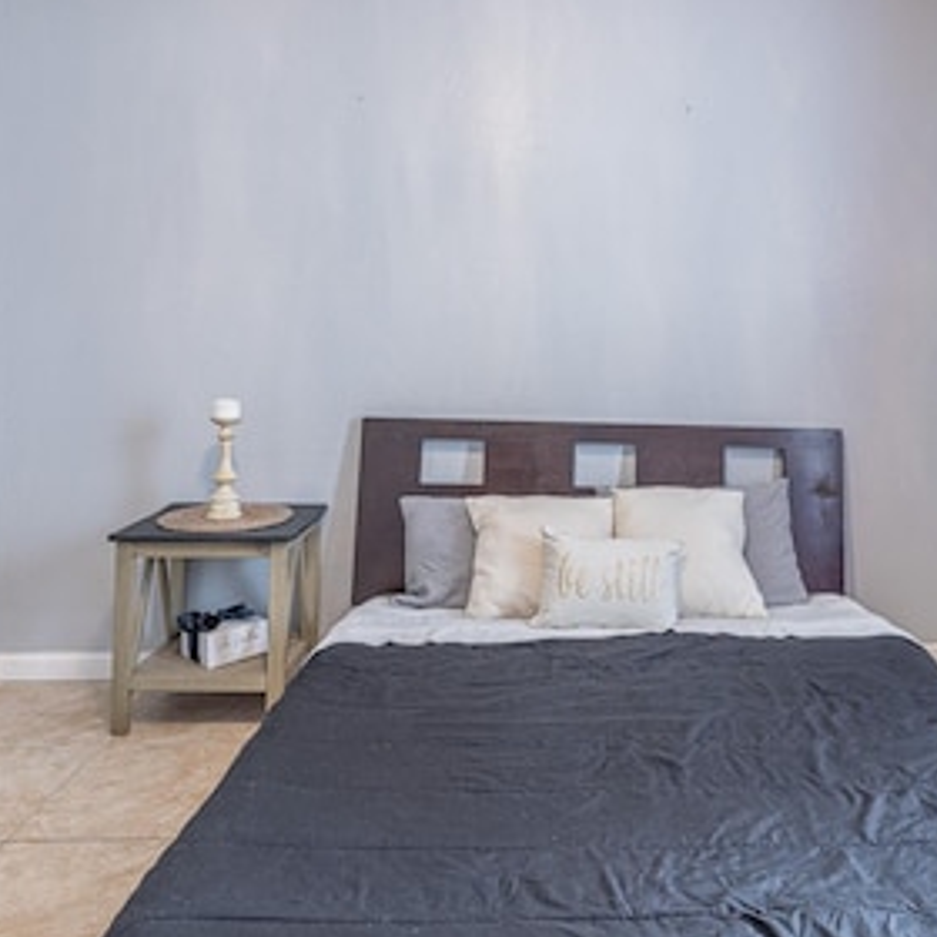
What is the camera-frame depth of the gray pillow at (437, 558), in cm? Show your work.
Edges: (438, 496), (438, 608)
Actual size across the line of sight: about 34.4 cm
Apparent size = 608 - 496 = 112 px
Focal length: about 1010 px
Distance = focal length * actual size / apparent size = 1010 * 34.4 / 112 = 310.2 cm
